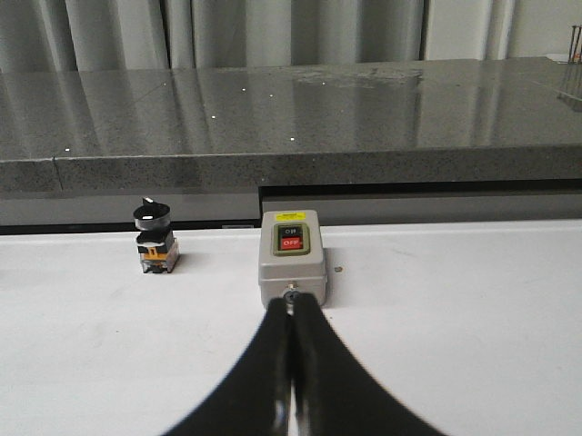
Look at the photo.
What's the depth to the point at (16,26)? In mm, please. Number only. 1065
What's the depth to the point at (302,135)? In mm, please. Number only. 550
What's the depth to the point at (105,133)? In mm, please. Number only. 581
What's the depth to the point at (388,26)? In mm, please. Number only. 1073
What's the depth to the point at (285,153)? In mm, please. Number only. 490
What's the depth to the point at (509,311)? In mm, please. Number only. 389
